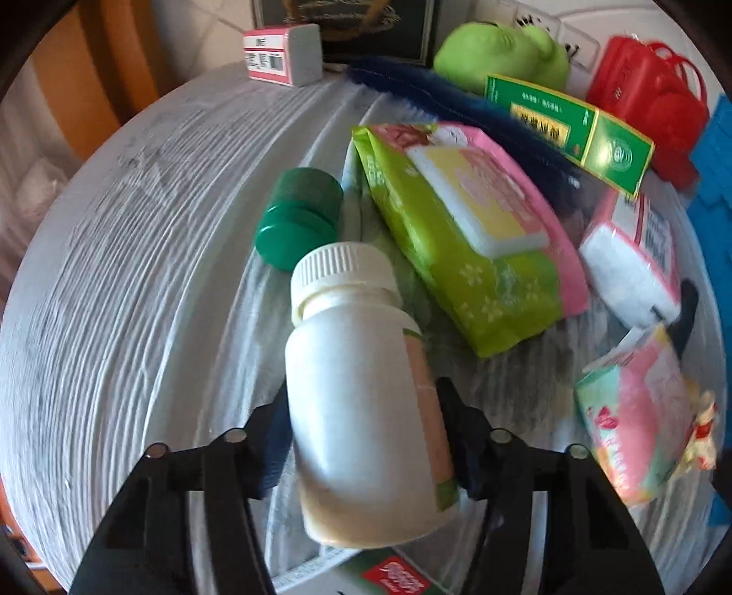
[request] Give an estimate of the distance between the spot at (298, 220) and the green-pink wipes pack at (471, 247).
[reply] 0.083 meters.
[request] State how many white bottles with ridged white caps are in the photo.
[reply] There is one white bottle with a ridged white cap.
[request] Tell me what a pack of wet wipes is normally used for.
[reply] It is normally used for wiping and cleaning hands, skin or surfaces.
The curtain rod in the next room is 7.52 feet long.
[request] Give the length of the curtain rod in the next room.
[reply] The curtain rod in the next room is 7.52 feet long.
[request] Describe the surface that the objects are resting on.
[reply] The objects are on a rounded tabletop with a pale, wrinkled covering.
